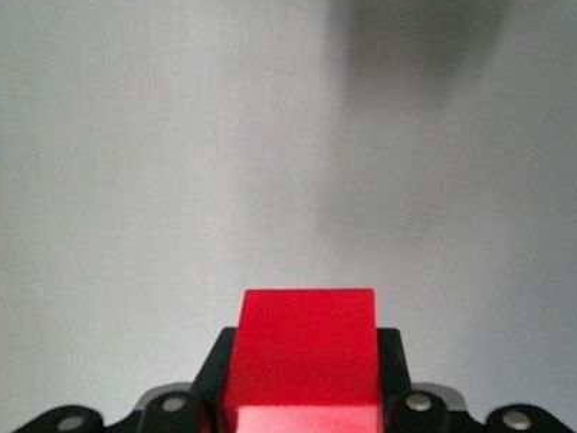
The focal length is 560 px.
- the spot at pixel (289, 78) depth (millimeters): 193
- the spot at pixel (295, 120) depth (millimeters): 205
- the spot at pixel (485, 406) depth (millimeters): 330
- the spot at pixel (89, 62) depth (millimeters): 197
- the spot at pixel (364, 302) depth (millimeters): 145
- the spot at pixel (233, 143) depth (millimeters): 215
